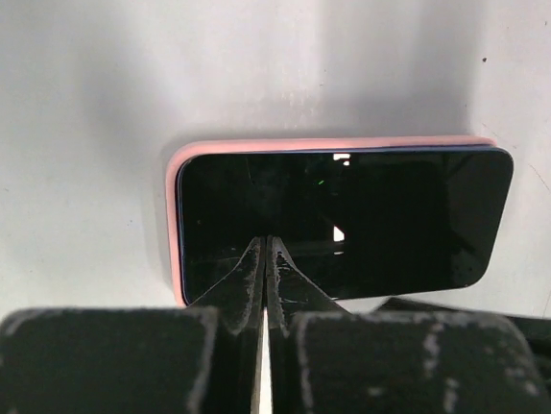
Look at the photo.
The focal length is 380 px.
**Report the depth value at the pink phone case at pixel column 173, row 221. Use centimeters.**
13.6

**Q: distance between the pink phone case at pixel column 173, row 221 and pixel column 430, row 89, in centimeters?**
12.1

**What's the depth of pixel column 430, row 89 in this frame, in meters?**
0.163

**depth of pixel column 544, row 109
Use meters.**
0.183

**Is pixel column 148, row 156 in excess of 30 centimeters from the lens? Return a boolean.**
false

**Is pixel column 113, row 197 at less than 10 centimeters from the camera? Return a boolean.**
false

